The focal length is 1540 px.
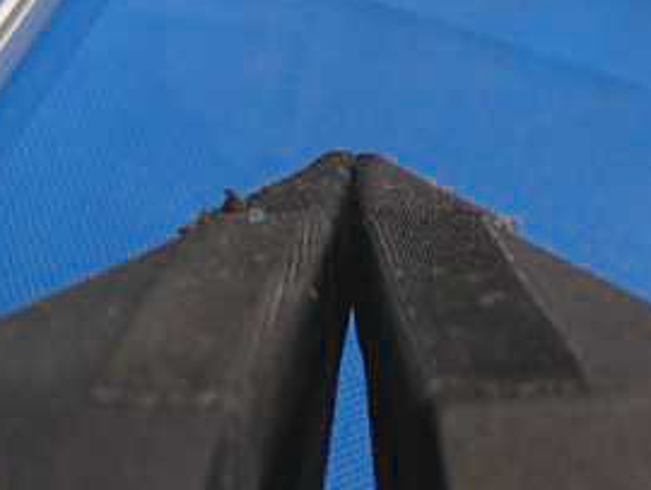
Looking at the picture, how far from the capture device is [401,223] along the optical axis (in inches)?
4.75

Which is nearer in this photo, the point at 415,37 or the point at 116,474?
the point at 116,474

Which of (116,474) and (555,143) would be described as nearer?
(116,474)

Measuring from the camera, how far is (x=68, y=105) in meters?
0.285

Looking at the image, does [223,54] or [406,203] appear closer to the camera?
[406,203]

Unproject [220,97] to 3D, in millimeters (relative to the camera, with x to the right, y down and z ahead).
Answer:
(-20, -28, 288)

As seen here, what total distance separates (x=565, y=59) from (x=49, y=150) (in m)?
0.101

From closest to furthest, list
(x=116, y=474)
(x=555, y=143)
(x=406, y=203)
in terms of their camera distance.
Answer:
(x=116, y=474) < (x=406, y=203) < (x=555, y=143)

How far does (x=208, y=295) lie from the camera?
0.318 ft

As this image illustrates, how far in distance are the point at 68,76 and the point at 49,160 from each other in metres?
0.021

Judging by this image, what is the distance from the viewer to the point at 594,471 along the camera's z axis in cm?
6.9

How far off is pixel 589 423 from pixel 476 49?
23.1 cm

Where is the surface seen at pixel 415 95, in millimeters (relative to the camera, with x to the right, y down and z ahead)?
(17, -28, 290)

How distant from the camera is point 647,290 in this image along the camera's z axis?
0.877ft

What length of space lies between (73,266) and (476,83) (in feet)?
0.279

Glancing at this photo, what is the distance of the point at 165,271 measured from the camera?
10.3cm

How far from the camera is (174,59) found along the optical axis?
293 mm

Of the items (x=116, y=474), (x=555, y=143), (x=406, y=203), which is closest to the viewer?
(x=116, y=474)

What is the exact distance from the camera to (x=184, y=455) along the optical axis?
0.071 m

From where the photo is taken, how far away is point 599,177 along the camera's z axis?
0.281 meters

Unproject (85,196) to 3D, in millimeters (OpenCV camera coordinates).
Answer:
(-43, -9, 273)

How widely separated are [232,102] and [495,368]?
211mm

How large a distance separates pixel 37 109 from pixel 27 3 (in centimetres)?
2.1
